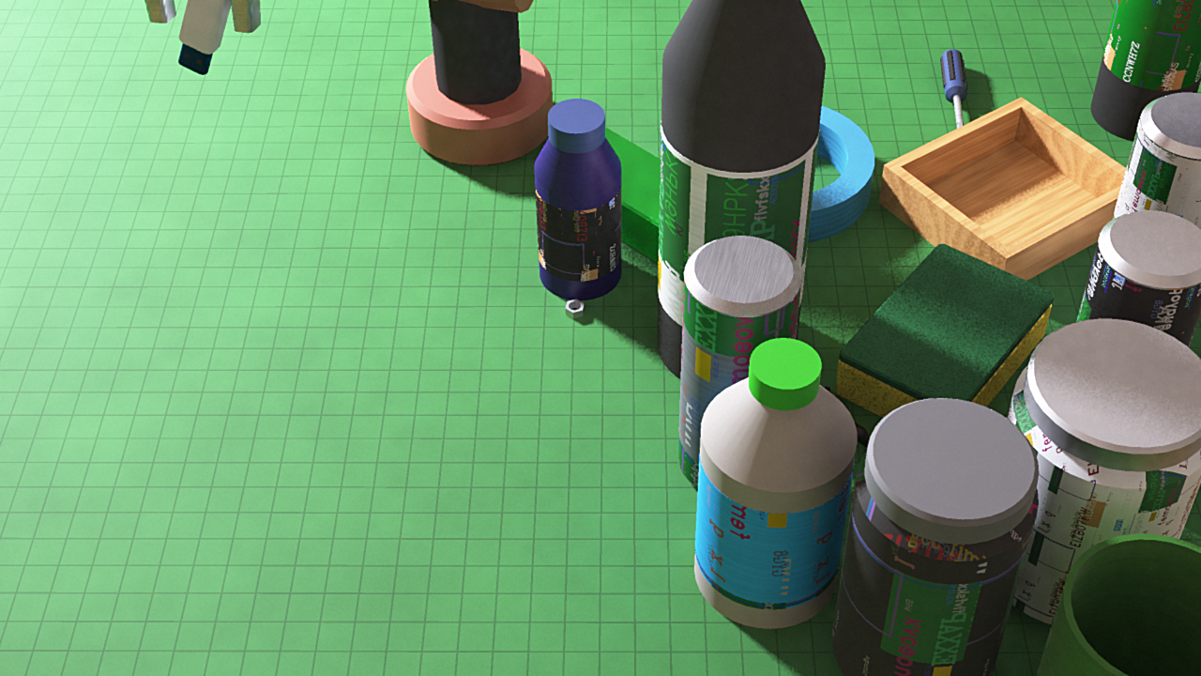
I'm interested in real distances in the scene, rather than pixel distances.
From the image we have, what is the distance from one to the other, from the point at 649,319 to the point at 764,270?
0.178m

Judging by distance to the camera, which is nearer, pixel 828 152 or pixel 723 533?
pixel 723 533

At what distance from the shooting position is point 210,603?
2.581 ft

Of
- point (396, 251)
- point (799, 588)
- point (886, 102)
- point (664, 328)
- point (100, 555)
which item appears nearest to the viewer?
point (799, 588)

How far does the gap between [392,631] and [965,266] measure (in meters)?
0.366

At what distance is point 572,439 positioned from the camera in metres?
0.857

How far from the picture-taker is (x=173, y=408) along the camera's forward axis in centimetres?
87.6

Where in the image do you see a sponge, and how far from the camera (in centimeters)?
(944,335), 86.3 centimeters

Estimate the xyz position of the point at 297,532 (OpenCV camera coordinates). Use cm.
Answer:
(-14.9, 9.6, 81.6)

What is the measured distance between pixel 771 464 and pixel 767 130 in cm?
15.8

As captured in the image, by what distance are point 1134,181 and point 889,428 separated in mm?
253

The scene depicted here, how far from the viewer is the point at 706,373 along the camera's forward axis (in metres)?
0.767

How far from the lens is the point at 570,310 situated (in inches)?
36.14

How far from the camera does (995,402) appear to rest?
0.873m

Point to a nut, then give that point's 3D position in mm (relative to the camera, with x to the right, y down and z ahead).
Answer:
(574,304), at (-14, -19, 925)

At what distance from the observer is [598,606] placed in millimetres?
783

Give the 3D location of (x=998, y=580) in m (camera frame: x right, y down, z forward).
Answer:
(0.161, 0.098, 0.672)

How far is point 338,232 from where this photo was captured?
3.196 ft

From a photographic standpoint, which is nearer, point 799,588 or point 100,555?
point 799,588
